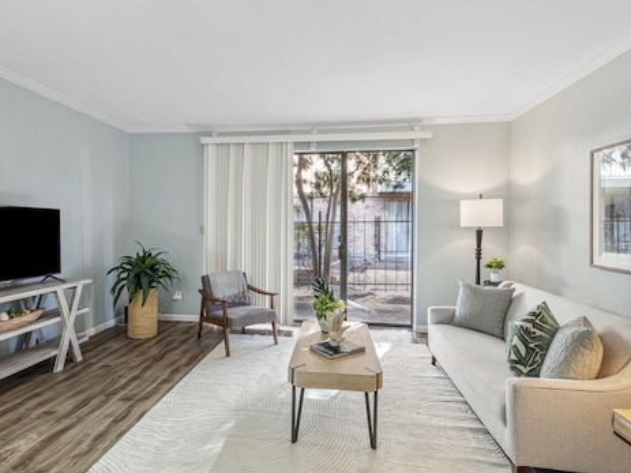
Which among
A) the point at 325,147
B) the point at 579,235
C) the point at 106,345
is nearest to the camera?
the point at 579,235

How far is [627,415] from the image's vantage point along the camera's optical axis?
171 centimetres

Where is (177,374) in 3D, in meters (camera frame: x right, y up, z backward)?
(-1.25, -1.23, -3.15)

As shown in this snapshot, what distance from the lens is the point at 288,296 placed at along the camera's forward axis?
15.2ft

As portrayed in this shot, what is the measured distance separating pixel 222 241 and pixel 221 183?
2.57 ft

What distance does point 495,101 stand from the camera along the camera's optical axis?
3.84m

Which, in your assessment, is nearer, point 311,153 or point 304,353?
point 304,353

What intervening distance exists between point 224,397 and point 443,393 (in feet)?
5.73

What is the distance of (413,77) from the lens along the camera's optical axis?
3.12m

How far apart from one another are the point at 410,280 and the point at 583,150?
2332 mm

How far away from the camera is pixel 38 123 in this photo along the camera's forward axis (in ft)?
10.9

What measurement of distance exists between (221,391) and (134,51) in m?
2.75

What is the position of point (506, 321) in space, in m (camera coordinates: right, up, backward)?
(1.62, -0.72, -3.14)

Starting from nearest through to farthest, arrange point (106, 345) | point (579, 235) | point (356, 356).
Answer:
1. point (356, 356)
2. point (579, 235)
3. point (106, 345)

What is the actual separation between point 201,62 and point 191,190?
2.21 meters

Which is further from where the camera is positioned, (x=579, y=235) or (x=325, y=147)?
(x=325, y=147)

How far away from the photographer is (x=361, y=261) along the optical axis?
4772 millimetres

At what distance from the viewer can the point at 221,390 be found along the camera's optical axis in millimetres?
2874

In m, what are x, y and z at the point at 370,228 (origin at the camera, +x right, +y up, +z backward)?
(0.70, 0.12, -4.73)

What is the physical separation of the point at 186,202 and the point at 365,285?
8.80 ft

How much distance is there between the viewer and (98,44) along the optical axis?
8.15ft

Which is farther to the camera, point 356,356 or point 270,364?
point 270,364

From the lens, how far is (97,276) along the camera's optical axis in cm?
417
